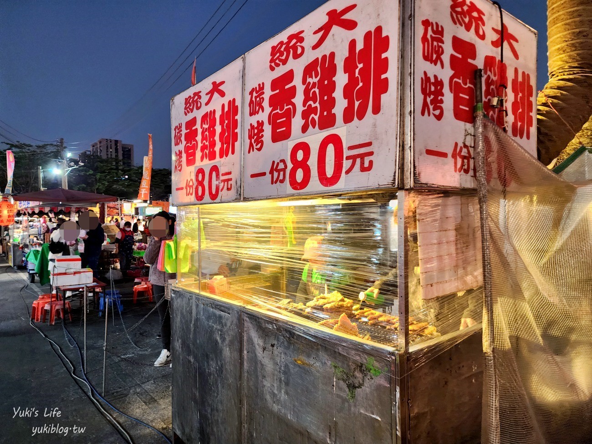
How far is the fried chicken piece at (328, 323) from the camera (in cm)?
274.2
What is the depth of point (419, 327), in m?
2.30
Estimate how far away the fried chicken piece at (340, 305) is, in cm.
320.3
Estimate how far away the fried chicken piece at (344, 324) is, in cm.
252.1
